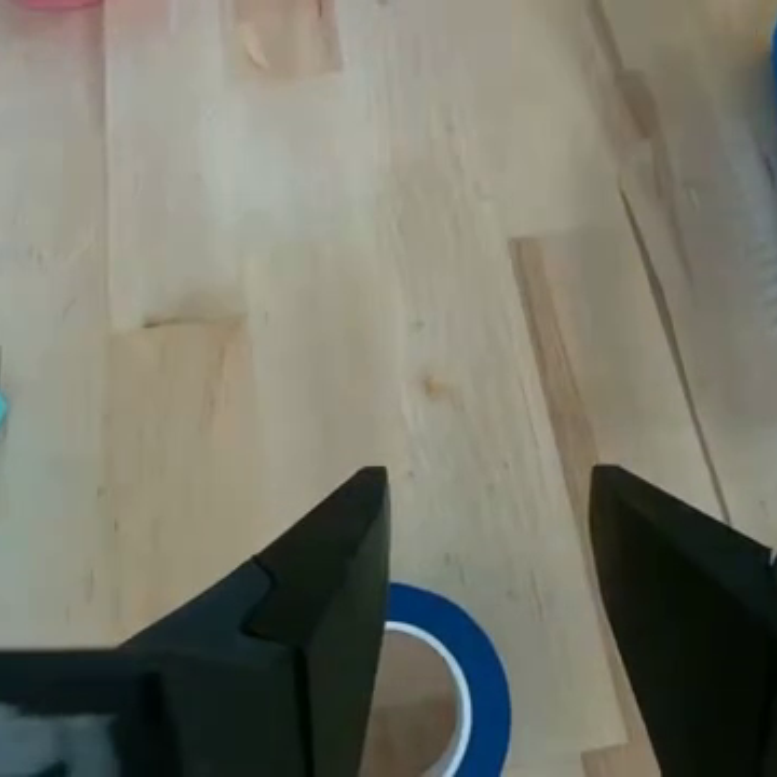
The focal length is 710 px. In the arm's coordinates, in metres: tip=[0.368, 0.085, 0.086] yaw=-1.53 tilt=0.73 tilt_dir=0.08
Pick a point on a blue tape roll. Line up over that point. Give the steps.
Blue tape roll: pixel (426, 616)
Going straight down, the gripper lands at: (488, 575)
Offset right in the image ≈ -0.016 m
Offset up in the image ≈ -0.012 m
Image right, in the arm's axes = (cos(yaw), sin(yaw)) = (cos(-1.53), sin(-1.53)) = (0.041, -0.999)
Image up, in the arm's axes = (-sin(yaw), cos(yaw)) = (0.999, 0.041)
Move = offset right × image right + offset up × image up = -0.016 × (0.041, -0.999) + (-0.012) × (0.999, 0.041) = (-0.013, 0.015) m
Target = tip + move = (0.368, 0.085) + (-0.013, 0.015) = (0.355, 0.100) m
Length of the move = √((-0.013)² + 0.015²) = 0.01985 m
Lined up before the move (within 0.02 m)? 0.01985 < 0.02, so yes
